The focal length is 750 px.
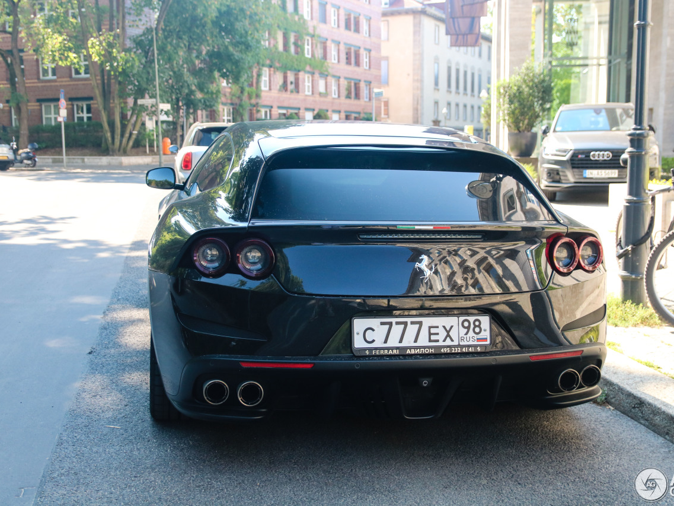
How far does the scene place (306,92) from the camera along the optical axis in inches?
2629

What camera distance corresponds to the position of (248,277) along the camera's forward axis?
2963 mm

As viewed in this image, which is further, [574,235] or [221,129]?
[221,129]

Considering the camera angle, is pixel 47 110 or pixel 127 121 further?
pixel 47 110

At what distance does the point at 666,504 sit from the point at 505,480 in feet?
1.98

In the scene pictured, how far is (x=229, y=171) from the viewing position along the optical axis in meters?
3.69

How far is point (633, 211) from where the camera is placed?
17.9ft

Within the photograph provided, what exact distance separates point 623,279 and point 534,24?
73.4ft

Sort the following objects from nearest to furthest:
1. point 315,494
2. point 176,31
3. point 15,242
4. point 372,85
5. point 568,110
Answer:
point 315,494
point 15,242
point 568,110
point 176,31
point 372,85

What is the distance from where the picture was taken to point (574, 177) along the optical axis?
1357cm

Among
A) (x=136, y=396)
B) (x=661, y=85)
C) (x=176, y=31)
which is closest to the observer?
(x=136, y=396)

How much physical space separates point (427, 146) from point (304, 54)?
63529mm

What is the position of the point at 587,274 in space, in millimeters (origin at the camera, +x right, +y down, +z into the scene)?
(1102, 97, 3315)

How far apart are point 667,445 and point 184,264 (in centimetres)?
233

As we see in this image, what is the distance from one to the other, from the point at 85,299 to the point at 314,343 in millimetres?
4205

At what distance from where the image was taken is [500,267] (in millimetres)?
3080

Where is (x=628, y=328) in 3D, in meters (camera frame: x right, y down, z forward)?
(2.00, 0.52, 5.18)

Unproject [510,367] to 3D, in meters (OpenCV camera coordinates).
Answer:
(0.70, 0.46, 3.06)

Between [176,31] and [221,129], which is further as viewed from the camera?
[176,31]

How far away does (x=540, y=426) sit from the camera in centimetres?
369

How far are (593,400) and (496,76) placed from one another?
84.7 ft

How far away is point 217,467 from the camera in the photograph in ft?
10.5

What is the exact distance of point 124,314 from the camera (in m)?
5.97
